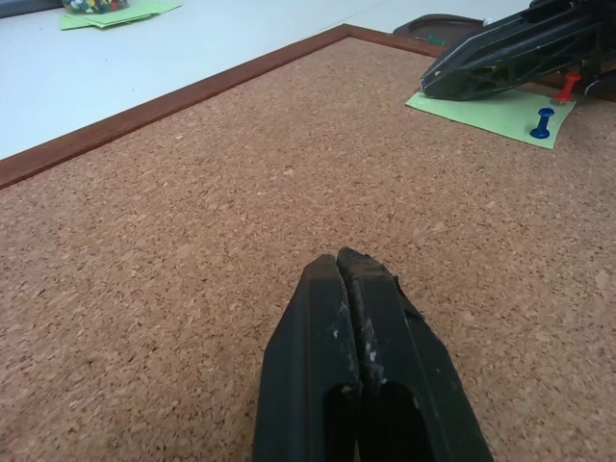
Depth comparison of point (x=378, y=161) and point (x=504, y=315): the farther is point (x=378, y=161).
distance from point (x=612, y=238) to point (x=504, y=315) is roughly 0.057 m
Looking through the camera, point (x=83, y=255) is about 0.121 m away.
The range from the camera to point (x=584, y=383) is 0.091 m.
